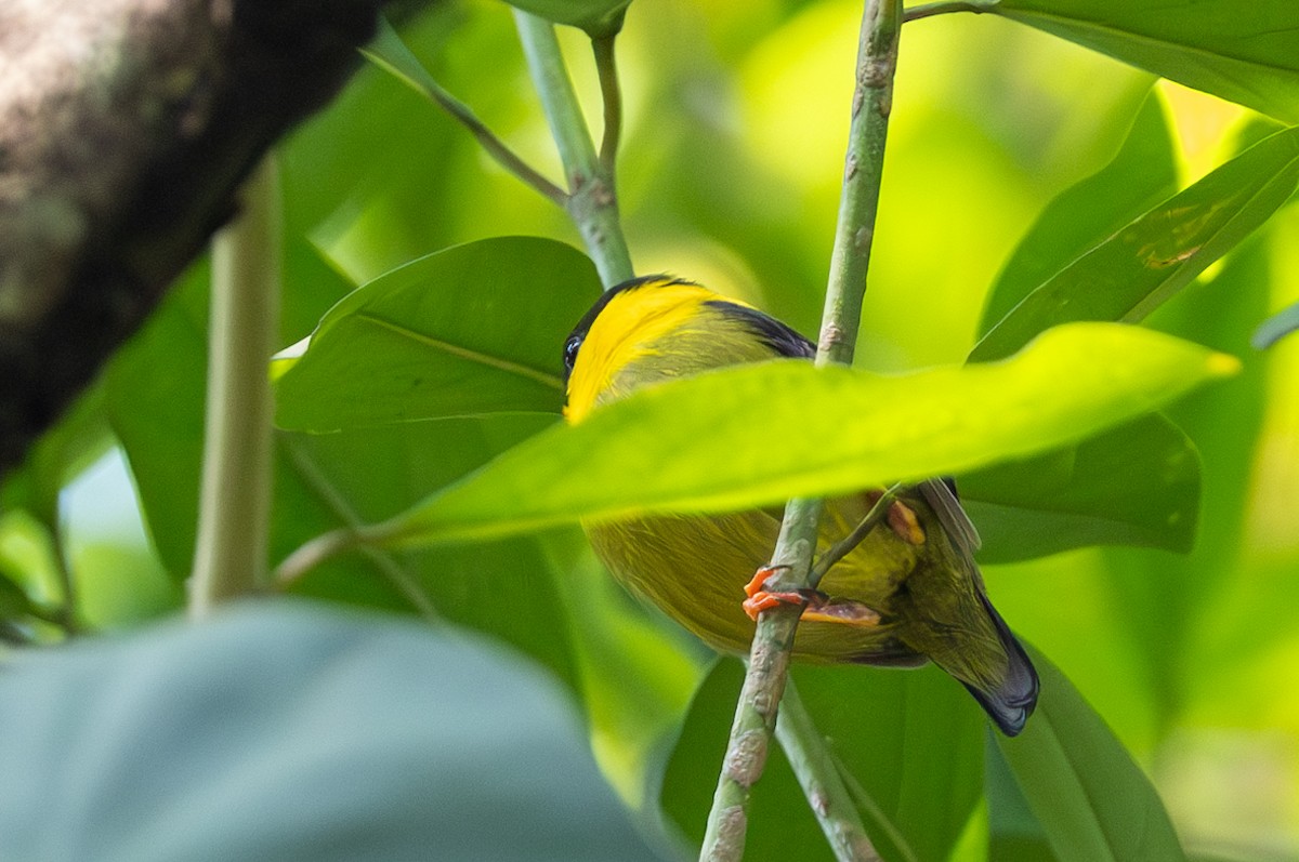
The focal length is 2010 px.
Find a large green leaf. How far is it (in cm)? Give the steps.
Position in the image: (811, 434)
Edges: (382, 525), (1233, 362)
Size in pixels = sqrt((1233 - 382)^2 + (525 - 362)^2) = 866 px
Real size ≈ 13.2 cm
Depth = focal length * real size / size in pixels = 2010 * 13.2 / 866 = 30.6 cm
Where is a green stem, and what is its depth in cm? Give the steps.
Position in the image: (240, 401)
Edges: (221, 600), (267, 156)
Size in pixels = sqrt((267 - 221)^2 + (600 - 156)^2) = 446 px
Real size ≈ 7.4 cm
Depth = focal length * real size / size in pixels = 2010 * 7.4 / 446 = 33.3 cm
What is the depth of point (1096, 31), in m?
0.438
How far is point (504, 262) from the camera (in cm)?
48.3
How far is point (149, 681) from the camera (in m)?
0.280
